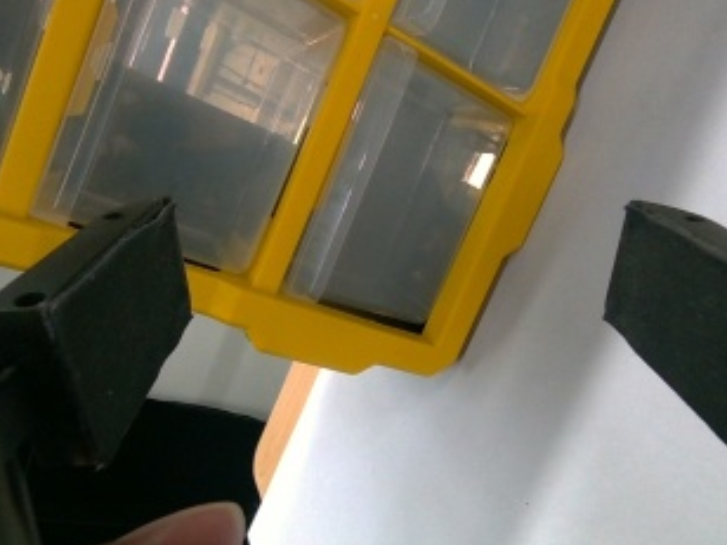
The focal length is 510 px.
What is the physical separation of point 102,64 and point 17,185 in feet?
0.164

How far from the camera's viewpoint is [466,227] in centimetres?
25.4

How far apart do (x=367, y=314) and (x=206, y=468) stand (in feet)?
3.842

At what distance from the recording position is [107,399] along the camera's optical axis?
0.246 ft

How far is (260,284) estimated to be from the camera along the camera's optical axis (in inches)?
8.45

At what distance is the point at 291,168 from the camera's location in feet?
0.696

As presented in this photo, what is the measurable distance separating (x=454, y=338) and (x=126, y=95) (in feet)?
0.578

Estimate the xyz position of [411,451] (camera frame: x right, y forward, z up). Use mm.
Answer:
(27, 280, -98)

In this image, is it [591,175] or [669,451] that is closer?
[669,451]

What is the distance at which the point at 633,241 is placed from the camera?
0.301 feet

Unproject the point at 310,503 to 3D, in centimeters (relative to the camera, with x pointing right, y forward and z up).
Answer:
(-3.7, 35.4, -16.0)

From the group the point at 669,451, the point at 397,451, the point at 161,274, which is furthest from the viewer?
the point at 397,451

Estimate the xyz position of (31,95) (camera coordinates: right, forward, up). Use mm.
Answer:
(-109, 169, 59)

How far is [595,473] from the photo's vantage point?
18.7 cm

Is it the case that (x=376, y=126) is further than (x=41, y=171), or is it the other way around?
(x=376, y=126)

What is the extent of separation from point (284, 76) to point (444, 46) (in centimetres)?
7.2

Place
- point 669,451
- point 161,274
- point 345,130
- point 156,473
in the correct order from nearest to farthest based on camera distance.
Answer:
point 161,274
point 669,451
point 345,130
point 156,473

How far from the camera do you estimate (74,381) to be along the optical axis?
2.68 inches

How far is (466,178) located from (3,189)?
0.612ft

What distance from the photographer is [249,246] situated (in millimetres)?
214

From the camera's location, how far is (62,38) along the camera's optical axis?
0.550 feet

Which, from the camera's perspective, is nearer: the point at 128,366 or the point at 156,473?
the point at 128,366

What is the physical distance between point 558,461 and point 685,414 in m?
0.053
